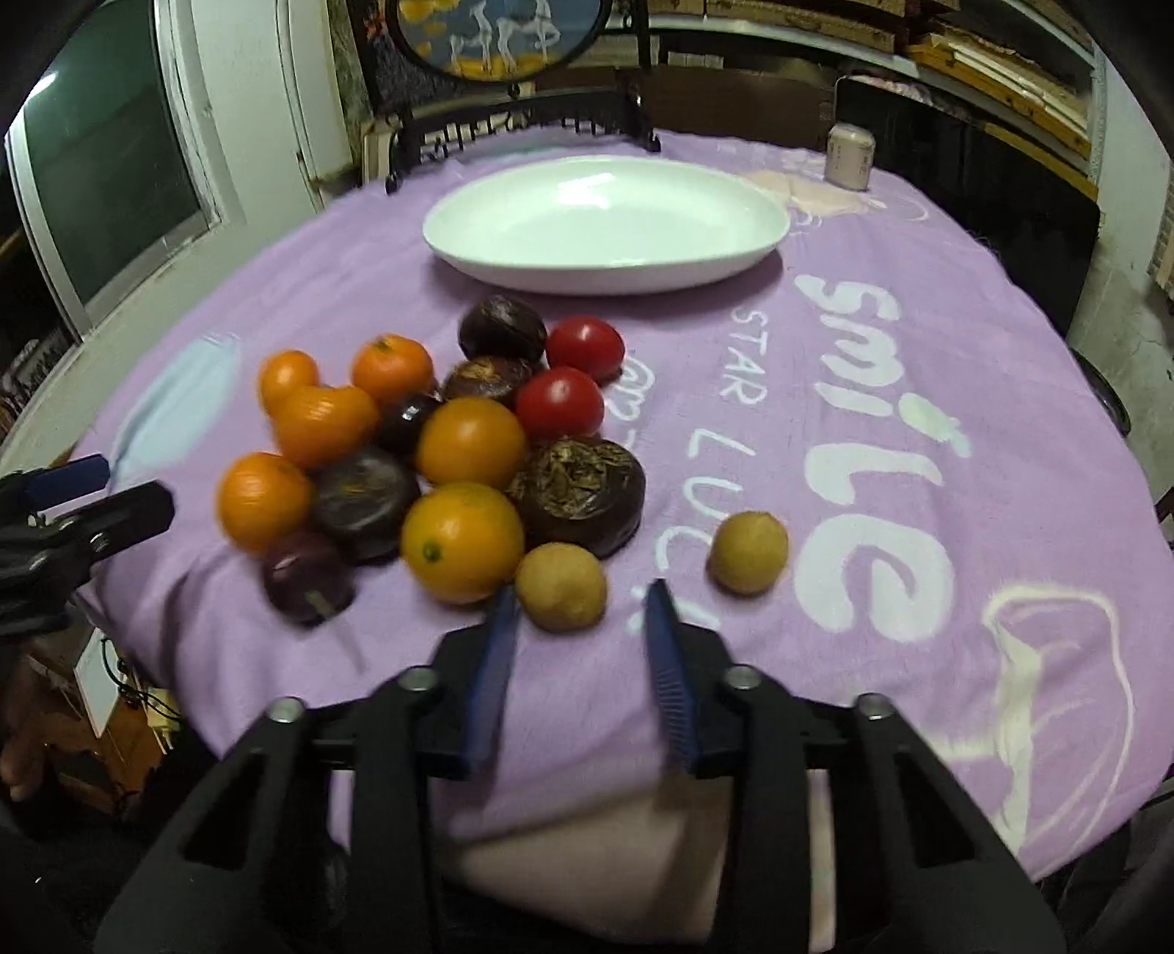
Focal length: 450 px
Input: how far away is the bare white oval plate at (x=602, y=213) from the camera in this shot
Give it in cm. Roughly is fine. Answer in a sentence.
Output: The bare white oval plate at (x=602, y=213) is at a depth of 31 cm.
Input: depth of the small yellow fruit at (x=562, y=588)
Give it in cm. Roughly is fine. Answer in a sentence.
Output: Along the camera's viewing axis, the small yellow fruit at (x=562, y=588) is 11 cm out.
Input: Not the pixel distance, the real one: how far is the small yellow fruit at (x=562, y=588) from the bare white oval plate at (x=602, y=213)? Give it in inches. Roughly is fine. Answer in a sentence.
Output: The actual distance between the small yellow fruit at (x=562, y=588) and the bare white oval plate at (x=602, y=213) is close to 12 in.
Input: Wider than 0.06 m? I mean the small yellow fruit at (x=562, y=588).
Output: No
